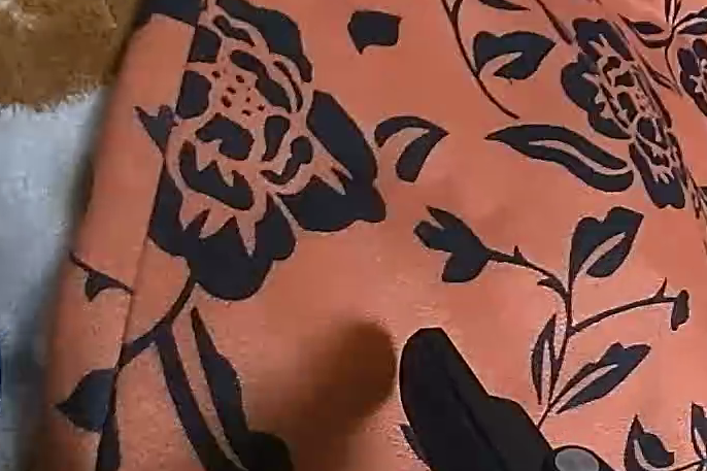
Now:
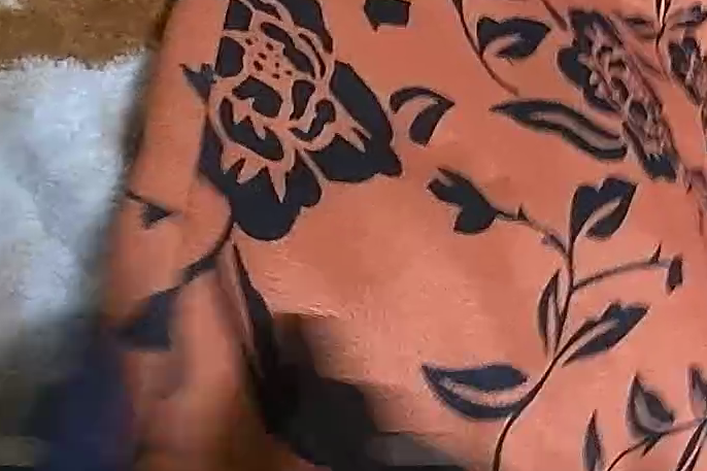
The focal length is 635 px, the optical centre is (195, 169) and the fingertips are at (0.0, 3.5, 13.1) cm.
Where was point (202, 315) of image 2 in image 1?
[153, 389]
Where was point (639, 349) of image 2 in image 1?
[639, 391]
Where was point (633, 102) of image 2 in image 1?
[641, 120]
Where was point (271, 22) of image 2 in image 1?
[243, 50]
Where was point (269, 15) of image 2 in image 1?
[240, 42]
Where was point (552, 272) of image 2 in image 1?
[549, 316]
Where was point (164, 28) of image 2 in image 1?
[121, 64]
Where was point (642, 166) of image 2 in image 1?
[650, 193]
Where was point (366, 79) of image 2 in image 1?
[349, 110]
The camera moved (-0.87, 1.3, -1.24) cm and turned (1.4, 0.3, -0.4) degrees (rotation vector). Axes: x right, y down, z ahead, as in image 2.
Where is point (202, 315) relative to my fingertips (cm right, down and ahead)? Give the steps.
Same point in image 1: (153, 389)
Lens distortion: small
Without the rotation = (153, 389) rotated by (-1.4, -0.3, 0.4) degrees = (148, 406)
Disparity in y = 406 − 315 = 91 px
Pixels from centre = 406 − 169 = 237 px
Depth = (focal length × move down − pixels from centre × move ahead) ÷ disparity = (635 × 1.3 − 237 × (-1.24)) ÷ 91 = (825.5 − (-293.88)) ÷ 91 = 1119.38 ÷ 91 = 12.3 cm
Right of the camera = (x − centre x) × depth ÷ focal length = (202 − 195) × 12.3 ÷ 635 = 0.1 cm
Down from the camera = (y − centre y) × depth ÷ focal length = (315 − 169) × 12.3 ÷ 635 = 2.8 cm
Offset = (right, down, depth) − fingertips = (0.1, 2.8, 12.3) − (0.0, 3.5, 13.1) = (0.1, -0.7, -0.8) cm
Between the fingers? yes
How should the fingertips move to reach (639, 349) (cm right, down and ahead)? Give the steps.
Same point in image 1: (639, 391)
Lens distortion: too large to triangulate
Estimated depth ≈ 14.9 cm
Right of the camera ≈ 13.2 cm
Down from the camera ≈ 5.4 cm
Offset = (right, down, depth) − fingertips = (13.2, 5.4, 14.9) − (0.0, 3.5, 13.1) = (13.2, 1.9, 1.8) cm
Between the fingers? no
